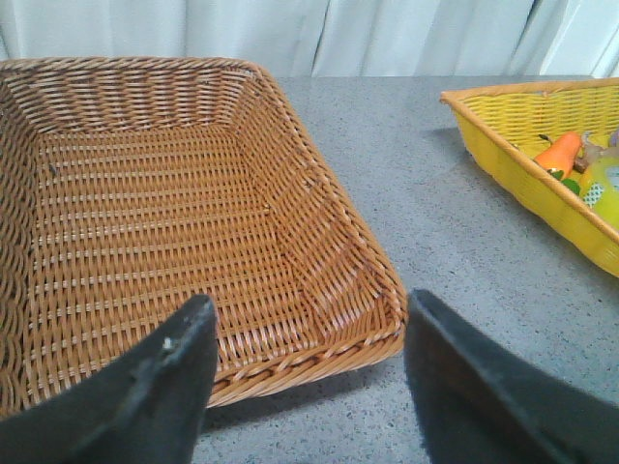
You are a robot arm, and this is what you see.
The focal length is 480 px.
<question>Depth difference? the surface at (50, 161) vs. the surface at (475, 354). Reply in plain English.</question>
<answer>The surface at (50, 161) is 301 millimeters farther back.</answer>
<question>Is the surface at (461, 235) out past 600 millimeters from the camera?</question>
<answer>No.</answer>
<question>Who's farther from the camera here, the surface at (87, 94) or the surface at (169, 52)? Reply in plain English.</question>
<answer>Farther: the surface at (169, 52)</answer>
